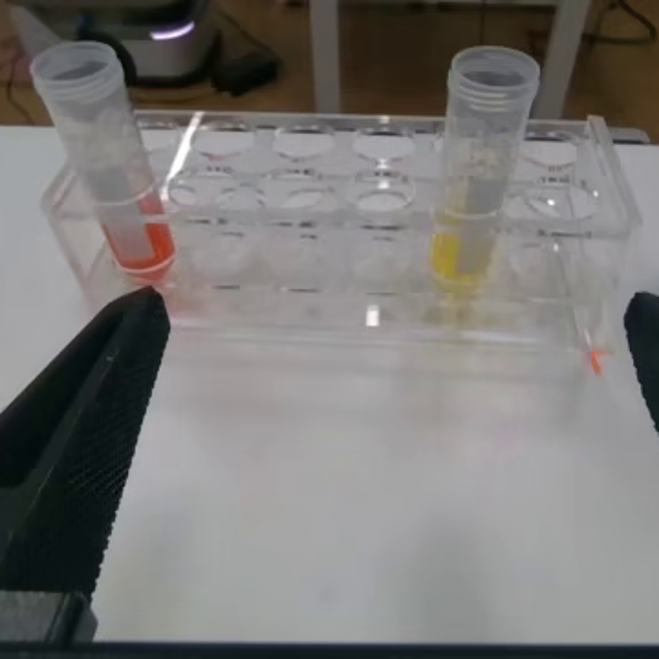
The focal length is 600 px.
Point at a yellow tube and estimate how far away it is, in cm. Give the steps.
Position in the image: (476, 174)
Endpoints: (438, 285), (501, 48)
Apparent size = √((501 - 438)² + (285 - 48)²) = 245 px
Physical size ≈ 9.7 cm
Distance from the camera = focal length × physical size / apparent size = 600 × 9.7 / 245 = 23.8 cm
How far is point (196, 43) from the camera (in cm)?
189.4
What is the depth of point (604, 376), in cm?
26.9
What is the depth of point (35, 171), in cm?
38.2
